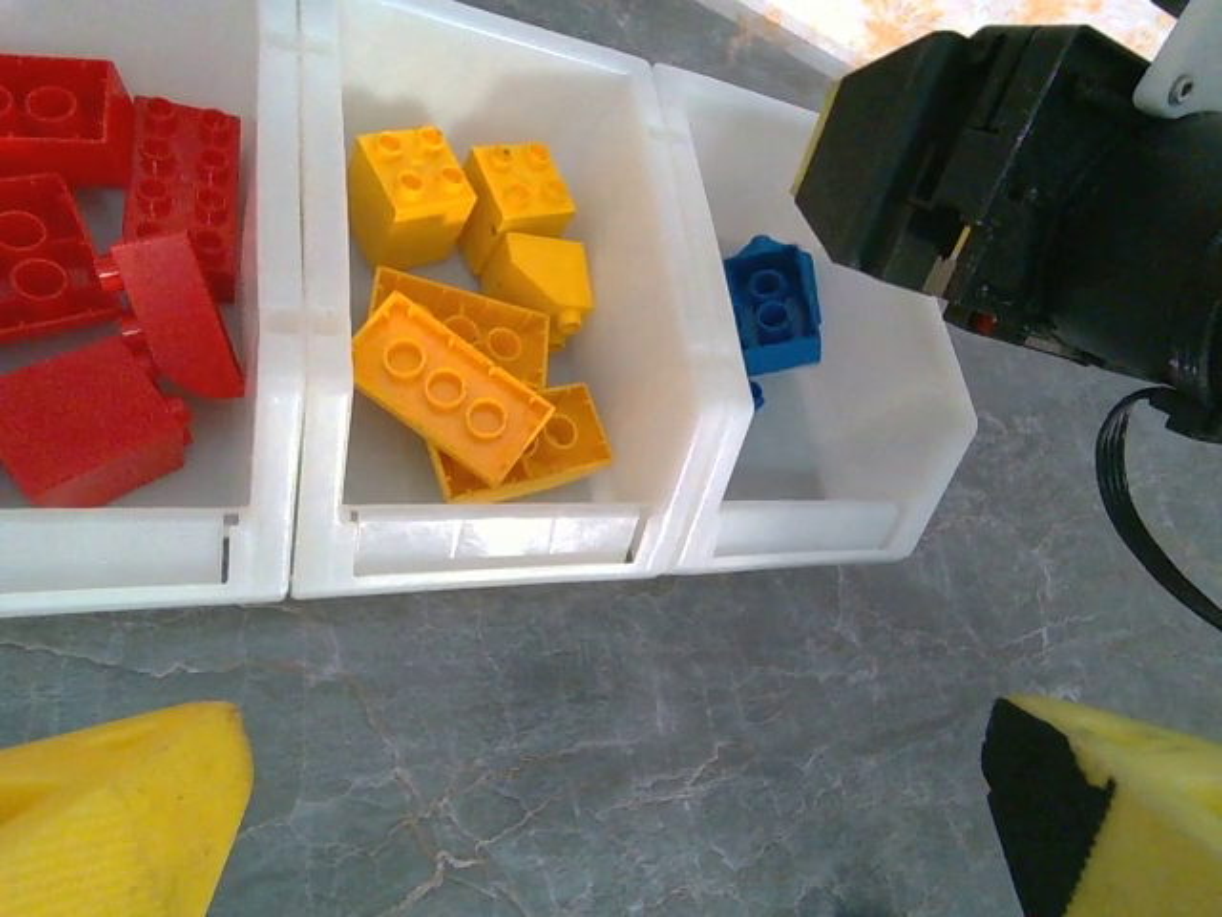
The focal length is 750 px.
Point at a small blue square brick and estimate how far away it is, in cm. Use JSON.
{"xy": [770, 276], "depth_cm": 31.2}
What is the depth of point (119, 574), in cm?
18.1
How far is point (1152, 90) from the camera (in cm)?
16.0
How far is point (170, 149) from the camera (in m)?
0.236
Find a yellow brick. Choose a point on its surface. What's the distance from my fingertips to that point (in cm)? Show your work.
Where the fingertips would meet: pixel (611, 738), depth: about 9.4 cm
Yellow brick: pixel (409, 190), depth: about 24.8 cm
Ahead = object depth - fingertip depth = 24.8 - 9.4 = 15.4 cm
Right of the fingertips: about -6.5 cm
Down from the fingertips: about -12.4 cm
Total distance = sqrt(ahead^2 + right^2 + down^2) = sqrt(15.4^2 + (-6.5)^2 + (-12.4)^2) = 20.8 cm
